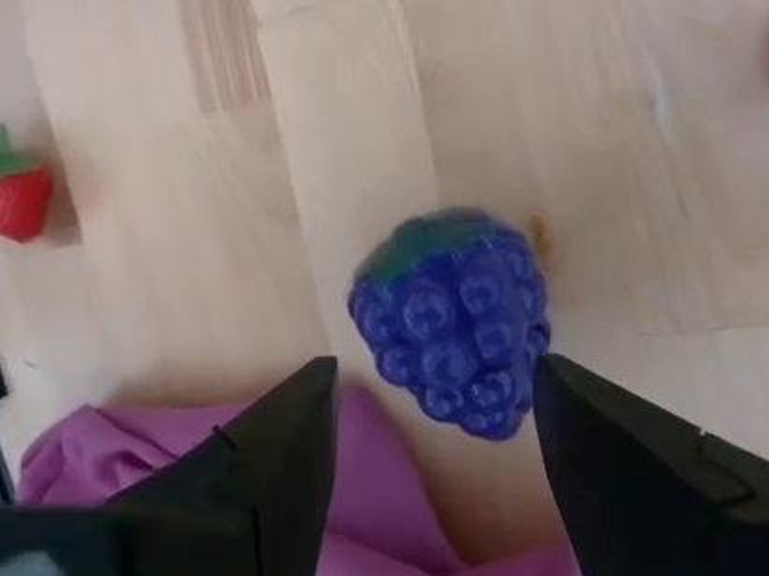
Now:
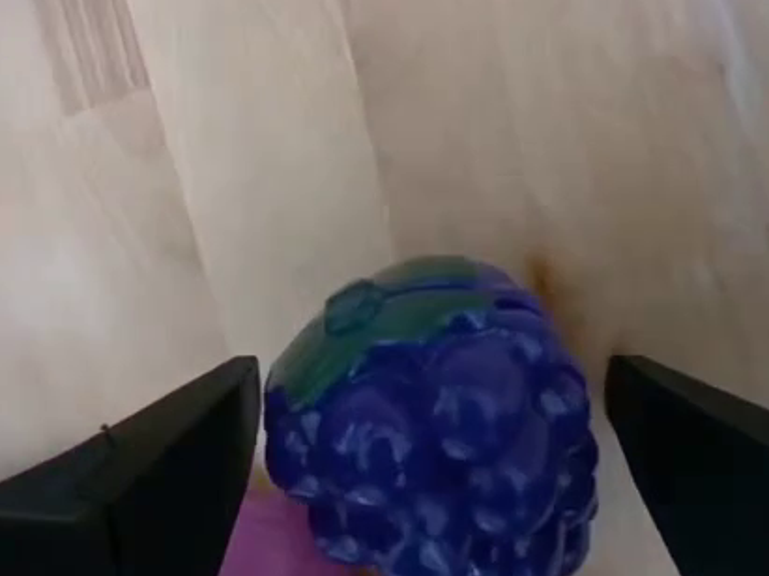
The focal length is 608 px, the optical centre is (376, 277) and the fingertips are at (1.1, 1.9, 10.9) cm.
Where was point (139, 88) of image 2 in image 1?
[262, 98]
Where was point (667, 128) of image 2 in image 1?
[619, 136]
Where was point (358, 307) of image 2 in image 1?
[414, 231]
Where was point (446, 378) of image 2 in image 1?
[469, 270]
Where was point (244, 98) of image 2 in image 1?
[340, 107]
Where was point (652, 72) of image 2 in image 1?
[610, 102]
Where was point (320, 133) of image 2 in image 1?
[393, 132]
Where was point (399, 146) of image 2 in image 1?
[448, 143]
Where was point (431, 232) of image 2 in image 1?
[466, 199]
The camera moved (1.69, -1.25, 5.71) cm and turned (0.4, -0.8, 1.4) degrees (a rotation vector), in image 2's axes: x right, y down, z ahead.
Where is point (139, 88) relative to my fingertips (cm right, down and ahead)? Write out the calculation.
Match in image 1: (262, 98)
Lens distortion: small
With the camera's turn undone = (262, 98) rotated by (-0.4, 0.8, -1.4) degrees = (267, 106)
Disparity in x = 267 - 139 = 128 px
Pixels from centre = 267 - 376 = -109 px
Depth = (focal length × move right - pixels from centre × move ahead) / disparity = (608 × 1.69 - (-109) × 5.71) / 128 = (1027.52 - (-622.39)) / 128 = 1649.91 / 128 = 12.9 cm
Right of the camera = (x - centre x) × depth / focal length = (139 - 376) × 12.9 / 608 = -5.0 cm
Down from the camera = (y - centre y) × depth / focal length = (88 - 277) × 12.9 / 608 = -4.0 cm
From the fingertips = (right, down, depth) - fingertips = (-5.0, -4.0, 12.9) - (1.1, 1.9, 10.9) = (-6.1, -5.9, 2.0) cm
Between the fingers? no
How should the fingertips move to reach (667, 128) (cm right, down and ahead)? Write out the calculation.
Match in image 1: (619, 136)
Lens distortion: small
With the camera's turn undone = (619, 136) rotated by (-0.4, 0.8, -1.4) degrees = (625, 134)
Disparity in x = 625 - 667 = -42 px
Pixels from centre = 625 - 376 = 249 px
Depth = (focal length × move right - pixels from centre × move ahead) / disparity = (608 × 1.69 - 249 × 5.71) / (-42) = (1027.52 - 1421.79) / (-42) = -394.27 / (-42) = 9.4 cm
Right of the camera = (x - centre x) × depth / focal length = (667 - 376) × 9.4 / 608 = 4.5 cm
Down from the camera = (y - centre y) × depth / focal length = (128 - 277) × 9.4 / 608 = -2.3 cm
From the fingertips = (right, down, depth) - fingertips = (4.5, -2.3, 9.4) - (1.1, 1.9, 10.9) = (3.4, -4.2, -1.5) cm
Between the fingers? no
